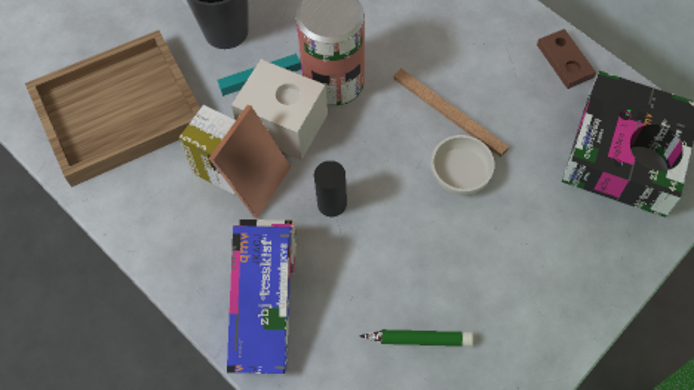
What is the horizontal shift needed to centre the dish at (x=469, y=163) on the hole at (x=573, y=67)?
17.9 centimetres
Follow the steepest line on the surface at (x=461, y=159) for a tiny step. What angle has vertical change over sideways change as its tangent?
0°
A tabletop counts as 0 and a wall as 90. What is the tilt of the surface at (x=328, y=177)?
0°
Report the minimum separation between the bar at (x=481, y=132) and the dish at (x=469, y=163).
1.1 centimetres
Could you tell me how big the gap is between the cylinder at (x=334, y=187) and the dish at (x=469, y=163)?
8.9 centimetres
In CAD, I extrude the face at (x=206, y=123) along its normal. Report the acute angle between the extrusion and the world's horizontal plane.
90°
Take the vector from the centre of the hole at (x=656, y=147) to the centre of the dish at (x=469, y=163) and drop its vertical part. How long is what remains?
19.2 centimetres
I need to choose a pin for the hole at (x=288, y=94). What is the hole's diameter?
2.5 centimetres
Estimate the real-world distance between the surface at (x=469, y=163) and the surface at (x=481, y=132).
3.9 centimetres
